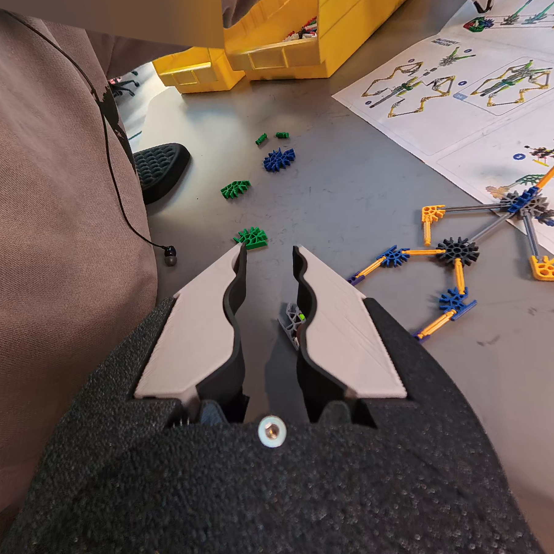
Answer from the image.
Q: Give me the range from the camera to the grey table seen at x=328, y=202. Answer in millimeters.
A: 231 mm.
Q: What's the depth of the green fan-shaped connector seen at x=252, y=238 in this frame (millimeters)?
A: 233 mm.
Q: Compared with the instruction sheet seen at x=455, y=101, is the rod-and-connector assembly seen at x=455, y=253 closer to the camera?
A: Yes.
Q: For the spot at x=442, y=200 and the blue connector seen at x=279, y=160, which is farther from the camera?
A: The blue connector seen at x=279, y=160.
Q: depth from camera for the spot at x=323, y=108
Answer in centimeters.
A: 31.6 cm.
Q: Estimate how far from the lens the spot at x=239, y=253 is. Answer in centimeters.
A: 12.4 cm.
